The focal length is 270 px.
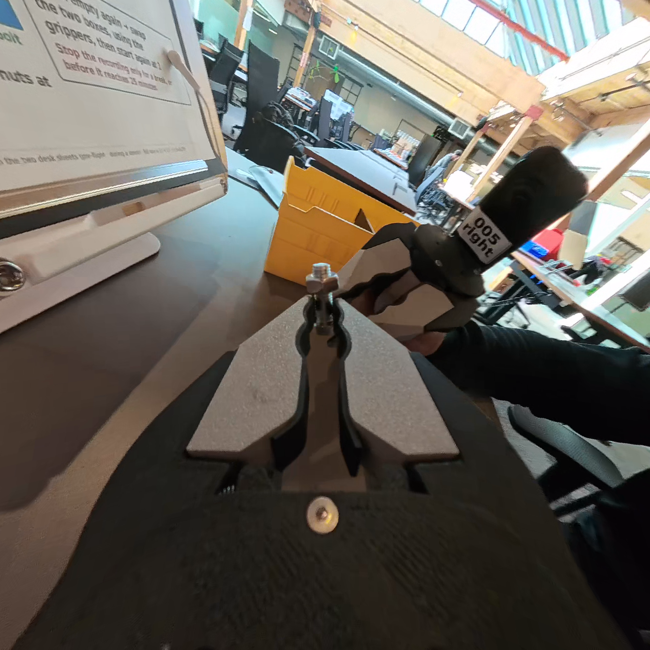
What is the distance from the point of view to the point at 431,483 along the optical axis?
58 millimetres

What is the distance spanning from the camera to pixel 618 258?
3.980 meters

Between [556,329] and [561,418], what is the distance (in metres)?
4.527

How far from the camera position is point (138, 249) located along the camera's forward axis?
0.883 ft

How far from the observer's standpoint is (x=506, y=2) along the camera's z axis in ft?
16.002

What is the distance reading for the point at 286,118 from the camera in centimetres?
186.0

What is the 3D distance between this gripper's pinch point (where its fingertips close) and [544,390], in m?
0.330

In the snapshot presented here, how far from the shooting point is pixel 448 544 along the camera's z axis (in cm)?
4.6

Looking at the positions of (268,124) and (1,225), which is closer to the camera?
(1,225)

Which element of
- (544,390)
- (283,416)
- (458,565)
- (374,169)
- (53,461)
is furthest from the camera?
(374,169)

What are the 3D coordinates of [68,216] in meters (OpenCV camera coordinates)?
(-0.120, -0.051, 0.128)

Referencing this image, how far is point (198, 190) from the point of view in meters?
0.209

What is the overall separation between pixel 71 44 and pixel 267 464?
0.215 metres

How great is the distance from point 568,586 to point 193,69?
36.4cm

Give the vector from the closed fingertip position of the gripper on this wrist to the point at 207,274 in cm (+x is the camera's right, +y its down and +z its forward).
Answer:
(-12.6, -4.0, 14.1)

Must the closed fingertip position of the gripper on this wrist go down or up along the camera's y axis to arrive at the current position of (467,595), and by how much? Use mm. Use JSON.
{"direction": "down", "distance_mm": 55}

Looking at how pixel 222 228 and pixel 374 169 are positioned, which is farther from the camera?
pixel 374 169

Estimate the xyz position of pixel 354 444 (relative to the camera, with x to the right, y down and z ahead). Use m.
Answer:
(0.008, 0.031, 0.072)

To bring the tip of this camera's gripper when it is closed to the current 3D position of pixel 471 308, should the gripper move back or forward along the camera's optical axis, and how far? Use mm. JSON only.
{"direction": "forward", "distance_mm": 51}

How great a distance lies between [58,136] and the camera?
0.419 feet

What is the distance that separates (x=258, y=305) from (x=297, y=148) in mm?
1947

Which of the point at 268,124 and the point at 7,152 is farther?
the point at 268,124

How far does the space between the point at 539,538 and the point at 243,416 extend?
0.067m

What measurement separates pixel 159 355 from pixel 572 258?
2750mm

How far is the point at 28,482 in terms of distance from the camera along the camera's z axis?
126 millimetres

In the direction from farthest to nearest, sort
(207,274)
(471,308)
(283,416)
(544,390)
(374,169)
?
(374,169)
(544,390)
(207,274)
(471,308)
(283,416)

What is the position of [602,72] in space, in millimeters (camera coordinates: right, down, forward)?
(4257, -3862, 4179)
